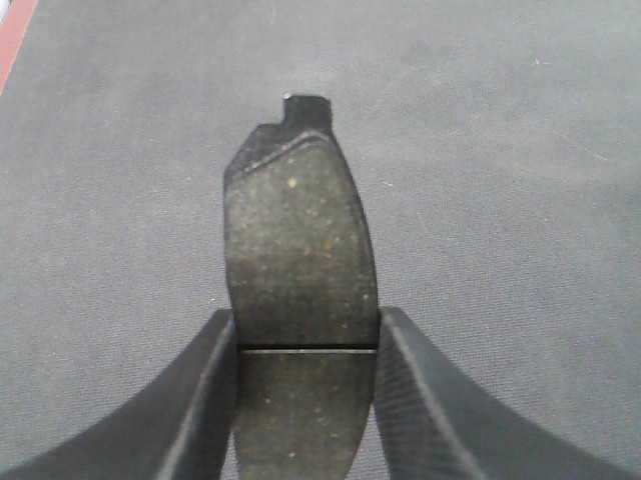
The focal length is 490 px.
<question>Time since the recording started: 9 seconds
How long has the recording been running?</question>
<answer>The recording has been running for 9 seconds.</answer>
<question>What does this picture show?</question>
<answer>A dark, curved object with a narrow tab at one end lies on a grey surface, with two gripper fingers reaching in on either side of it.</answer>
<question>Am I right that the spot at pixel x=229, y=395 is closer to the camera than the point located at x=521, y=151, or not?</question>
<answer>yes</answer>
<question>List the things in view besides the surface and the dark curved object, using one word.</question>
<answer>Gripper</answer>
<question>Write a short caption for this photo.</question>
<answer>Gripper over dark curved object</answer>
